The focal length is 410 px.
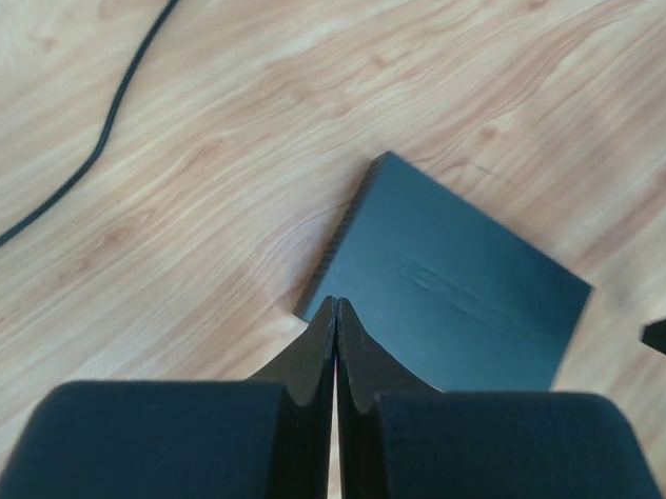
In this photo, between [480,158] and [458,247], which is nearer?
[458,247]

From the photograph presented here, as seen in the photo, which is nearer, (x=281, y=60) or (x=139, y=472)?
(x=139, y=472)

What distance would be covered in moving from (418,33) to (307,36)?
7.0cm

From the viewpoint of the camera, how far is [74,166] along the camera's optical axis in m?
0.198

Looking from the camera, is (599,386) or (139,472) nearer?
(139,472)

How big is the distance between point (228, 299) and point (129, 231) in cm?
5.9

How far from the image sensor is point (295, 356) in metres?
0.092

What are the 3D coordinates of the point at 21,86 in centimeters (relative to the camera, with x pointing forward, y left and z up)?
(19.2, 14.5, 7.6)

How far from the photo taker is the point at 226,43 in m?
0.217

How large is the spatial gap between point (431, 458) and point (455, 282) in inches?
8.07

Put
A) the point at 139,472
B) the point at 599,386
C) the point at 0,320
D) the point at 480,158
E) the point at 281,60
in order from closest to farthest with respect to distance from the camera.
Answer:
the point at 139,472, the point at 0,320, the point at 281,60, the point at 480,158, the point at 599,386

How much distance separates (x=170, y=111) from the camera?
0.209m

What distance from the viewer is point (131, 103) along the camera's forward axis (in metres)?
0.205

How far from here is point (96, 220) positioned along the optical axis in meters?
0.200

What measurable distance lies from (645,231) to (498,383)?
176 mm

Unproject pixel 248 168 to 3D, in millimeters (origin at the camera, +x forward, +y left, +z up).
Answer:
(220, 45, 43)

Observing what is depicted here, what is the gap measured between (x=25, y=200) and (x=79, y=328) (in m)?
0.065

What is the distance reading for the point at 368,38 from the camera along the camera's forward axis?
0.239 metres

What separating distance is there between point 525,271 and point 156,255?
0.204m

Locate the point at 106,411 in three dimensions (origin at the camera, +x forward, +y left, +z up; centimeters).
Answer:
(3.2, 1.8, -1.3)

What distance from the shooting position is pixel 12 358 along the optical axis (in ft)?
0.624

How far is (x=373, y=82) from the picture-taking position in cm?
23.9

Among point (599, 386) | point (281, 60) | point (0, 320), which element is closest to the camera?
point (0, 320)
